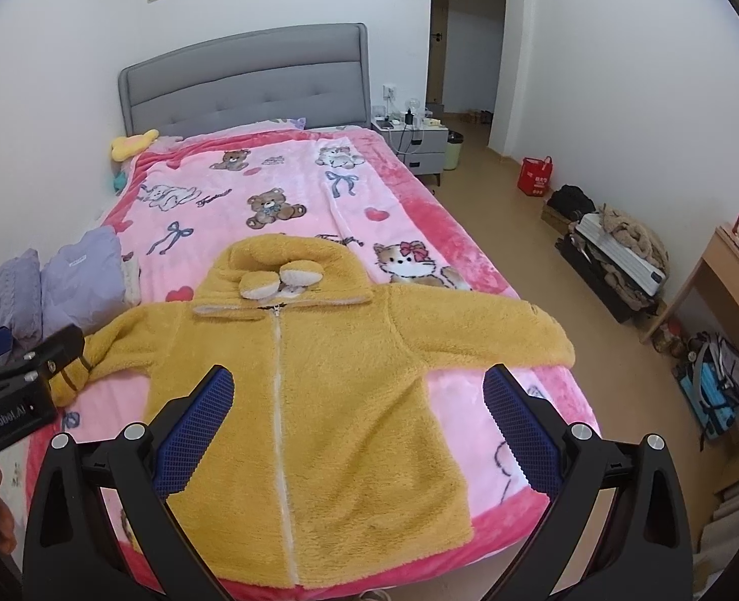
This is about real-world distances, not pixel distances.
Going straight from the spot at pixel (448, 117) to the spot at pixel (425, 193) covers 10.2 ft.
Judging by eye, the spot at pixel (425, 193) is 3.3 ft from the camera.
The scene depth at the spot at pixel (448, 117) is 10.9 ft.
